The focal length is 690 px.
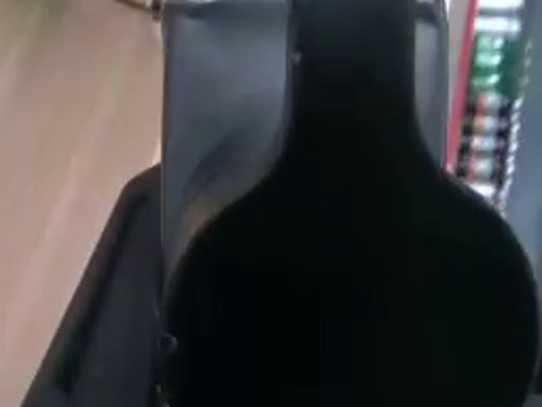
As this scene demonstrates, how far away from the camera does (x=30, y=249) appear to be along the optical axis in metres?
0.495

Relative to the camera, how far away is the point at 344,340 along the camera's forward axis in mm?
64

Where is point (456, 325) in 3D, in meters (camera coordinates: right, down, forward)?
(0.017, 0.011, 0.065)

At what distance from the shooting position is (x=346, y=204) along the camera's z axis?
0.201ft

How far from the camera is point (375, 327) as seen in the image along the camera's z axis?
0.210ft

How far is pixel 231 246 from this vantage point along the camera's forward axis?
0.202 feet

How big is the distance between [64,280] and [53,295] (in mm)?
16

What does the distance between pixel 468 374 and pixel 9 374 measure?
19.26 inches

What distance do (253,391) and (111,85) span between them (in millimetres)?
544

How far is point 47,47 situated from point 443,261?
0.470m

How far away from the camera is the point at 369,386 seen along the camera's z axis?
0.065 metres

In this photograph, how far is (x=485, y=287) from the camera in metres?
0.064

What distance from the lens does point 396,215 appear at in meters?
0.062

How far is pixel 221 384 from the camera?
6.5 centimetres

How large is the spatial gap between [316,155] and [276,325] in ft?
0.053

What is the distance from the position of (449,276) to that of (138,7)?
57.9 centimetres

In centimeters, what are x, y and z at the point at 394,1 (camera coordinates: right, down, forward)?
(1.0, -1.6, 5.7)

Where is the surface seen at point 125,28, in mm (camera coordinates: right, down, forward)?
(-125, -150, 592)
